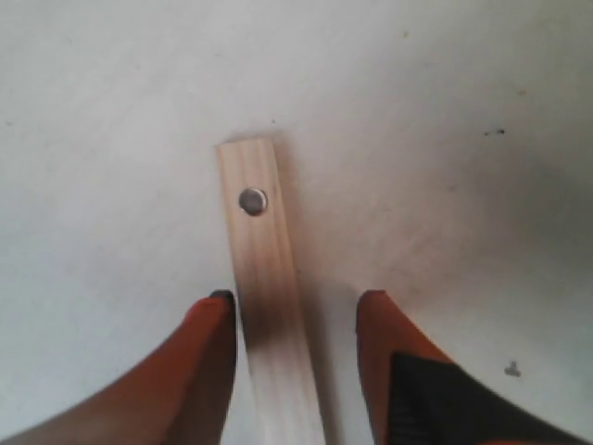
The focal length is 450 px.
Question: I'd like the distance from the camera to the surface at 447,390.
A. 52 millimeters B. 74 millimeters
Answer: B.

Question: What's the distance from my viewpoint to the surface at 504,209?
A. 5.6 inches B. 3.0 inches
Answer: A.

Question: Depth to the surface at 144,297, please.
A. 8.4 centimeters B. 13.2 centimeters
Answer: B.

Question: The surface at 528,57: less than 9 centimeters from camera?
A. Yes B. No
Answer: B.

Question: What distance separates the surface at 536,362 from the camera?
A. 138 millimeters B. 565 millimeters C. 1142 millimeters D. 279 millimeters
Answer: A.

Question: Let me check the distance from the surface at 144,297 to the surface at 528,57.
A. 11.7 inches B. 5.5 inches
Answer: B.

